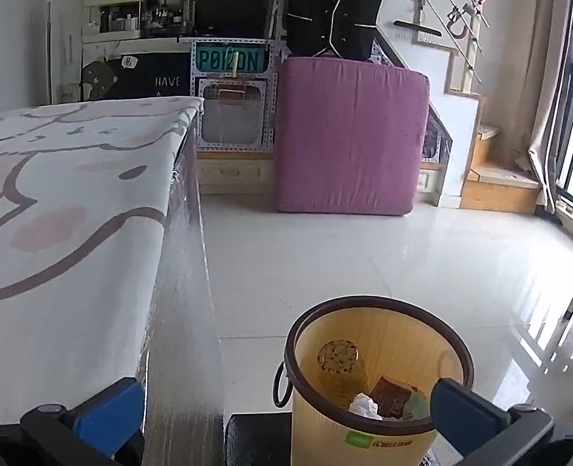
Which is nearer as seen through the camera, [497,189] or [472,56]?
[472,56]

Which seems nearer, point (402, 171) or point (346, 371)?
point (346, 371)

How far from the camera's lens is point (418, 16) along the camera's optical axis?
1.967 metres

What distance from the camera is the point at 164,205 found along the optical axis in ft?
0.836

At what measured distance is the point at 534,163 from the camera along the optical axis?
250.4 centimetres

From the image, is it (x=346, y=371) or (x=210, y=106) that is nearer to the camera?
(x=346, y=371)

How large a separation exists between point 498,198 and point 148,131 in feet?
8.132

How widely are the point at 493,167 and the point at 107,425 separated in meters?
2.873

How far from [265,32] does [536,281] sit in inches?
71.97

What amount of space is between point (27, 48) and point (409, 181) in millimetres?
2254

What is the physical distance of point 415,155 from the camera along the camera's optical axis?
2.099 meters

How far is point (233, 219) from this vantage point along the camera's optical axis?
6.767 feet

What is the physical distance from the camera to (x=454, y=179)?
2.391 m

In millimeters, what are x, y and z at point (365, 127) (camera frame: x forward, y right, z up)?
(2007, 371, 507)

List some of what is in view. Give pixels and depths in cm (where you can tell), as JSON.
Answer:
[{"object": "brown packet", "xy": [395, 394], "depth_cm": 58.8}, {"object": "clear cup", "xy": [337, 358]}, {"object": "floor", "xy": [404, 251], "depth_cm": 190.2}, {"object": "crumpled white paper", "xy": [366, 406], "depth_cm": 47.4}]

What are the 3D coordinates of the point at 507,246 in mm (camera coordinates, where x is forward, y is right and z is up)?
(2061, 1152, -50)

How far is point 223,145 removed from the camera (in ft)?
7.176

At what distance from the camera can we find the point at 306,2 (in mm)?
1853
